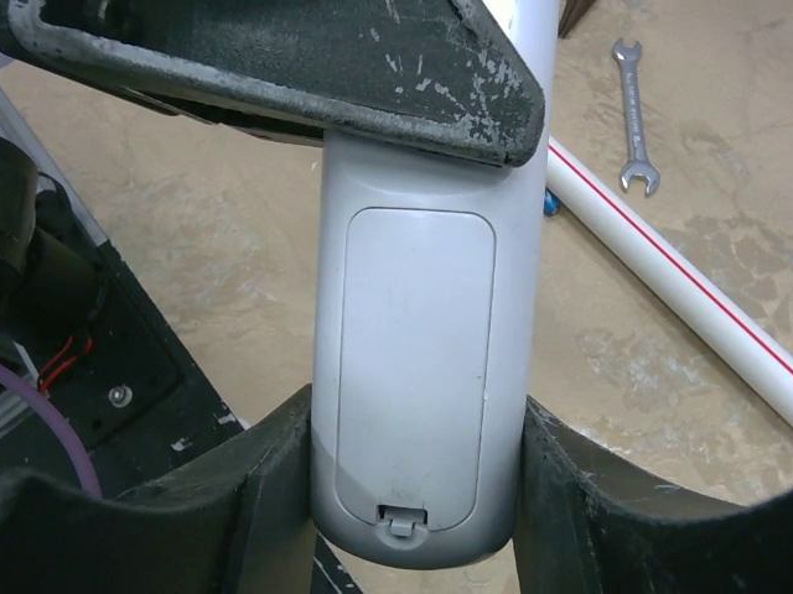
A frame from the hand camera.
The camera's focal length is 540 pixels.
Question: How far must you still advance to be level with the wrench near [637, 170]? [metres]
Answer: Roughly 0.221 metres.

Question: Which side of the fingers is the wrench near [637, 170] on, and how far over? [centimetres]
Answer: Looks like 14.3 centimetres right.

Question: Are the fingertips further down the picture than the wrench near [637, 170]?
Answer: Yes.

